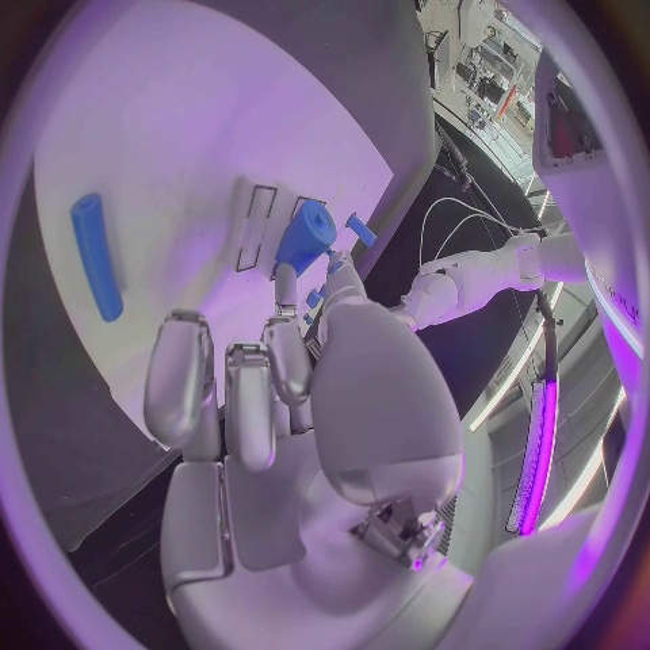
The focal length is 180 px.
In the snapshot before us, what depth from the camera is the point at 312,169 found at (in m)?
0.134

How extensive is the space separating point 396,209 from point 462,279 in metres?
0.238

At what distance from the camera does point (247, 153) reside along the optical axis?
0.280 ft

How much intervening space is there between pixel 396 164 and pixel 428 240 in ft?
1.474

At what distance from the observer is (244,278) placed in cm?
15.7

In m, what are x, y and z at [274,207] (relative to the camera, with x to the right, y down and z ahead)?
(-0.031, -0.067, 0.118)

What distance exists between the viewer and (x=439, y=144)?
401 millimetres

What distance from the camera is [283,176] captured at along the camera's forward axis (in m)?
0.118

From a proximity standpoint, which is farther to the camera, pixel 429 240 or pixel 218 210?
pixel 429 240

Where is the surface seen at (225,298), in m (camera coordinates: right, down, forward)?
(-0.085, -0.019, 0.154)

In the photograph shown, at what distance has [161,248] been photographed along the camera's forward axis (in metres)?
0.077

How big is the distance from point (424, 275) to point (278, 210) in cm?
37.2

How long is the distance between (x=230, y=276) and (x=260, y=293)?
0.179 ft

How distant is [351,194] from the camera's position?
0.686 feet

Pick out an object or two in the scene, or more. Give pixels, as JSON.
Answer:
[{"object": "blue cylinder", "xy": [96, 256]}]

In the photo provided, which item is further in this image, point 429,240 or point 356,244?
point 429,240

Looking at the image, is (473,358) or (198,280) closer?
(198,280)

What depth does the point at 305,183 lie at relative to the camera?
5.50 inches
